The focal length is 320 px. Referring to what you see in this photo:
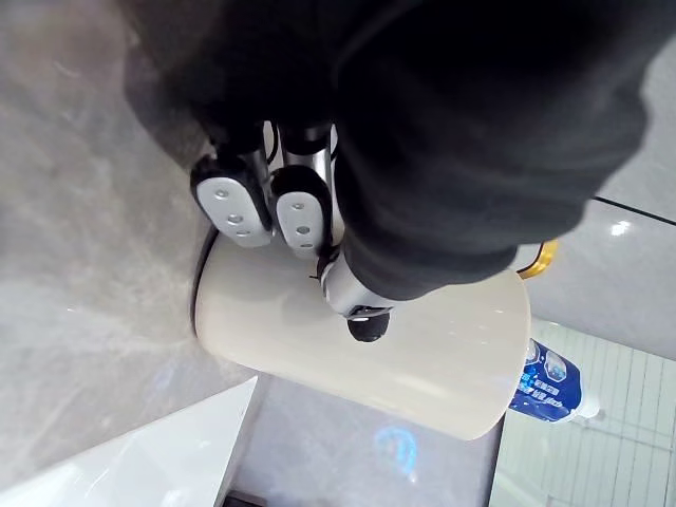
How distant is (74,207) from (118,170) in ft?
0.05

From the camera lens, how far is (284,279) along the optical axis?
5.60 inches

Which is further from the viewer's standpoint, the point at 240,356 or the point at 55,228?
the point at 240,356

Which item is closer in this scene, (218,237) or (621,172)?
(218,237)

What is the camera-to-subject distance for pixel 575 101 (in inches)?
1.73

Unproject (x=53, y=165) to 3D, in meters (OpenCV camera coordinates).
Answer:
(-0.065, -0.022, 0.070)

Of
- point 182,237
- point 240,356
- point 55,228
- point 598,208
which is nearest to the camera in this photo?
point 55,228

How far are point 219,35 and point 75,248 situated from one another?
2.46 inches

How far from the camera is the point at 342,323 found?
0.14 meters

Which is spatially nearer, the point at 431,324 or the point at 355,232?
the point at 355,232

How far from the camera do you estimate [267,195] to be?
0.11 m

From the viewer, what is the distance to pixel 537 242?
0.07 meters

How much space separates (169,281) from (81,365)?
38mm

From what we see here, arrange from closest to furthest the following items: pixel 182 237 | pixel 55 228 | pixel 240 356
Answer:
1. pixel 55 228
2. pixel 182 237
3. pixel 240 356

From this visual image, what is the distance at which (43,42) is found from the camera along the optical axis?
0.197 feet

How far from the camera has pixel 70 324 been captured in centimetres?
8.9

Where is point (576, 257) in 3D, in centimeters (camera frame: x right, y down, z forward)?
(33.8, -1.4, 48.3)

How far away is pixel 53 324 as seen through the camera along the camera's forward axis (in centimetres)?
8.4

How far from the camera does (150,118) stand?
0.287ft

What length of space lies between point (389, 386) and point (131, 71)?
139 millimetres

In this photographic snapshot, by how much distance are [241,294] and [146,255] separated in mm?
45

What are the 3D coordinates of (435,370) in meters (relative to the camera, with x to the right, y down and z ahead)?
(0.038, 0.045, 0.142)

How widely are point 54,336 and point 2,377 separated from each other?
14mm
